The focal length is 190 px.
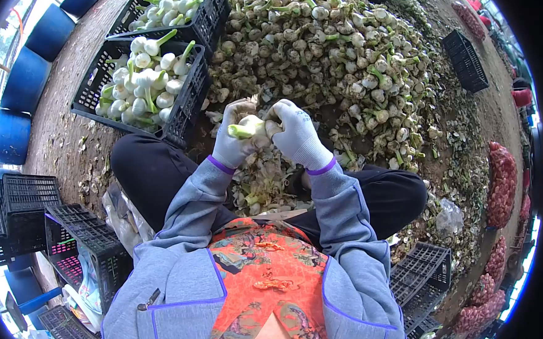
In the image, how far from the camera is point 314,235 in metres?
0.423

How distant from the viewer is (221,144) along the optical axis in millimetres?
335

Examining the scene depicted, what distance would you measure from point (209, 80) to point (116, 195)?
2.099 ft

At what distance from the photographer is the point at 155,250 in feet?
0.854

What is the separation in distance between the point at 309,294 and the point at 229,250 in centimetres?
14.1

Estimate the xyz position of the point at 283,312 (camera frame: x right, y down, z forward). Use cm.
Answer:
(1.8, 16.0, 16.9)

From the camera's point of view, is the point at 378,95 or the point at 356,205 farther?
the point at 378,95

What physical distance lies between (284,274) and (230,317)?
0.329ft

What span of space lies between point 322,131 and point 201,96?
51.7 centimetres

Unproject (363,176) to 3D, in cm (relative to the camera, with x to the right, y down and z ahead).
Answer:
(25.0, 1.9, 47.2)

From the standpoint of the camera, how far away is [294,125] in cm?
30.7

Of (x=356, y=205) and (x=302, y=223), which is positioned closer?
(x=356, y=205)

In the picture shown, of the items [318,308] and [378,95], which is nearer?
[318,308]

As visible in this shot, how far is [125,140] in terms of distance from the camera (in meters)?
0.307

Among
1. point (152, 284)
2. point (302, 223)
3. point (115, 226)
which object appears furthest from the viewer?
point (115, 226)

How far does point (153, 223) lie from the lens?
0.382 m

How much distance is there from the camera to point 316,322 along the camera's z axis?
15.4 centimetres

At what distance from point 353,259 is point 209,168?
307 mm

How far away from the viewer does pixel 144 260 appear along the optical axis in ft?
0.774

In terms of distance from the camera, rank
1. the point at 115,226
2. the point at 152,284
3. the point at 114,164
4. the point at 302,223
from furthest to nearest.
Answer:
the point at 115,226 → the point at 302,223 → the point at 114,164 → the point at 152,284

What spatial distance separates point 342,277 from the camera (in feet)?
0.743

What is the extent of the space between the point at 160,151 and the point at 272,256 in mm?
292

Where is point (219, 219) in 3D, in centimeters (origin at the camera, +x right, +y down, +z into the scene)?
(-12.5, 12.3, 43.7)
